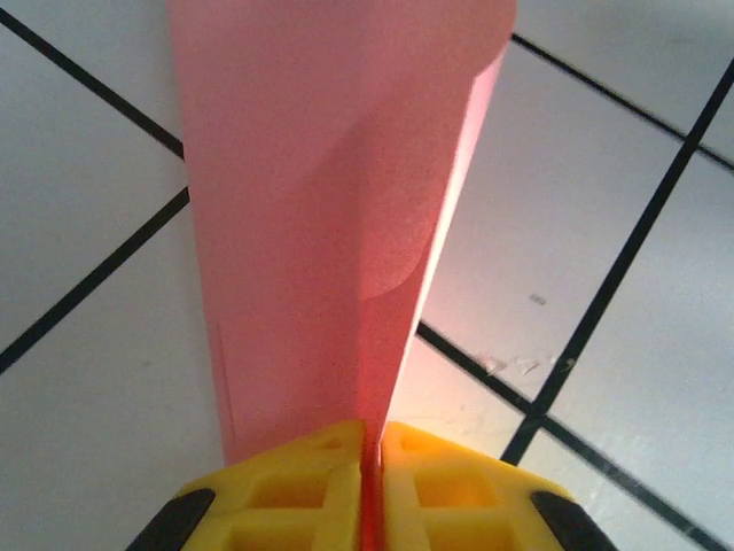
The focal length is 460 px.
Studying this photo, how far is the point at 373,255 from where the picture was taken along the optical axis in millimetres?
102

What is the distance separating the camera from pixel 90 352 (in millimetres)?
100

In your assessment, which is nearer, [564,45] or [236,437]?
[236,437]

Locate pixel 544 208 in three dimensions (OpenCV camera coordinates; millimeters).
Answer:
(49, -19, 124)

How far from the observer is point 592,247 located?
0.120 m

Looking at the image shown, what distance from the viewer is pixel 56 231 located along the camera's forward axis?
0.109 meters

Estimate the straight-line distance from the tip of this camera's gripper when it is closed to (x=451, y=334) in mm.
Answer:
32

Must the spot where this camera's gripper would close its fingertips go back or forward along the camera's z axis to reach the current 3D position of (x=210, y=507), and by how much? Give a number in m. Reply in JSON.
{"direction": "back", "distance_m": 0.034}

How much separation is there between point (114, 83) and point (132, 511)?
0.111 meters

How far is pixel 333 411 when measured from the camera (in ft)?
0.298

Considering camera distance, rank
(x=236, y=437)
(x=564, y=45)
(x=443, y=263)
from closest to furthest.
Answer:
(x=236, y=437) < (x=443, y=263) < (x=564, y=45)

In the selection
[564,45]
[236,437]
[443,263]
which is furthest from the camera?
[564,45]

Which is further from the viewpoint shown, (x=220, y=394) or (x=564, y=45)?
(x=564, y=45)

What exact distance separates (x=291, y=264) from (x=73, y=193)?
0.063 m

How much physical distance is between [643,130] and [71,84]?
168mm

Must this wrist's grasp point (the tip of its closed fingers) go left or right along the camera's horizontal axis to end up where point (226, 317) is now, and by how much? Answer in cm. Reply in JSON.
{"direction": "left", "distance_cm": 3.1}

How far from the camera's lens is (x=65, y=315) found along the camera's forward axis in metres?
0.102

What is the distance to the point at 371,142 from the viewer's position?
0.110 meters

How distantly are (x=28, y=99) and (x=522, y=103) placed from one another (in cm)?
14.0

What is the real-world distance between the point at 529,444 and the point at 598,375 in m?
0.024

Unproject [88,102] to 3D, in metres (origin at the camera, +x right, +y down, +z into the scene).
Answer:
(-0.076, -0.048, 0.124)

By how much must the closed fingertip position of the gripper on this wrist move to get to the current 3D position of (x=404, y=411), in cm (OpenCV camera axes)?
(0.7, -0.5, 0.7)

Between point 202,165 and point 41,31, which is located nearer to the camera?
point 202,165

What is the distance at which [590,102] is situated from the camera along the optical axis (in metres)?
0.139

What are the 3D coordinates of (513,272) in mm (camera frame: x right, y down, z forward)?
(38, -1, 116)

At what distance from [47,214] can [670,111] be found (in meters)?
0.180

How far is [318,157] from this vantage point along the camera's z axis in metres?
0.105
